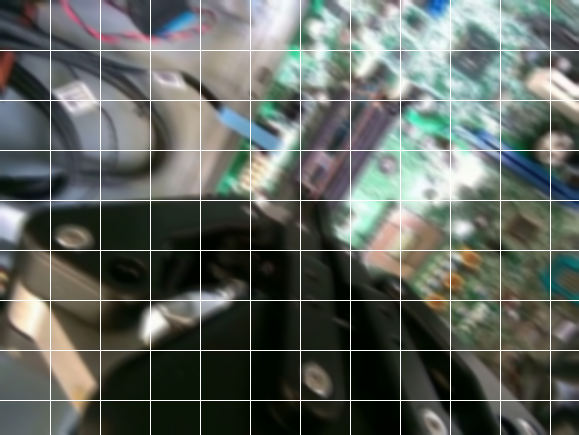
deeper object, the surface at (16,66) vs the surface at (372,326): the surface at (16,66)
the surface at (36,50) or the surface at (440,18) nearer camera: the surface at (36,50)
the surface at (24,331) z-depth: 0.07 m
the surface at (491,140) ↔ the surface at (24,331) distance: 0.22 m
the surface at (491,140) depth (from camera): 0.20 m
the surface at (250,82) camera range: 0.20 m
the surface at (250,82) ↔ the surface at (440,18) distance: 0.10 m
